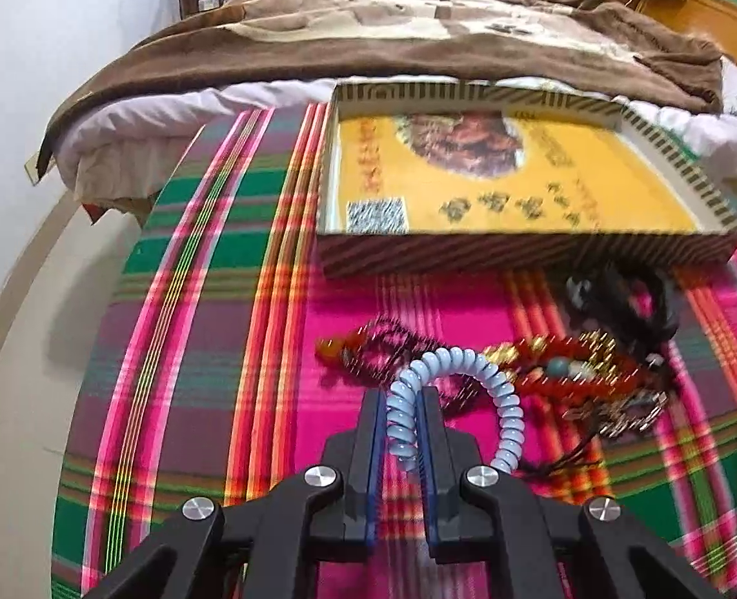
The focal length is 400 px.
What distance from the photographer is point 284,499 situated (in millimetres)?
72

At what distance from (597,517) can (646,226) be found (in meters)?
0.28

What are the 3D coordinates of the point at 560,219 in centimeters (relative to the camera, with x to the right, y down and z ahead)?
(13.4, -5.6, 25.2)

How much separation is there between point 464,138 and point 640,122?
0.685 ft

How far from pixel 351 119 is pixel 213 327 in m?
0.25

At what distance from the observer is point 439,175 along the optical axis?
11.24 inches

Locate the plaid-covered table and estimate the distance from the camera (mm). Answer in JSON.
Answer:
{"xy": [202, 335], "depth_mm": 206}

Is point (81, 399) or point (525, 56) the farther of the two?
point (525, 56)

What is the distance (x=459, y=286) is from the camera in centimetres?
22.1

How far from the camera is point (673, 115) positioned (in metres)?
0.57

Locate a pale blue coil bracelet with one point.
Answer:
[499, 393]

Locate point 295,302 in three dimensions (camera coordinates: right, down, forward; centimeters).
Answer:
(-4.1, 0.2, 21.8)

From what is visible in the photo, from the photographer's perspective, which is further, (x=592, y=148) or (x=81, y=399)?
(x=592, y=148)

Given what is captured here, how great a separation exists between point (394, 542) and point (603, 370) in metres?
0.13

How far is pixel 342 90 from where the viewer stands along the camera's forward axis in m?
0.35

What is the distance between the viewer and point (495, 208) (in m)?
0.26

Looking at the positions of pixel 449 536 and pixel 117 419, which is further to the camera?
pixel 117 419

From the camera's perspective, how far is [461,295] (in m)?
0.22

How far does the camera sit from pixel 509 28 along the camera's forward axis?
0.89 m
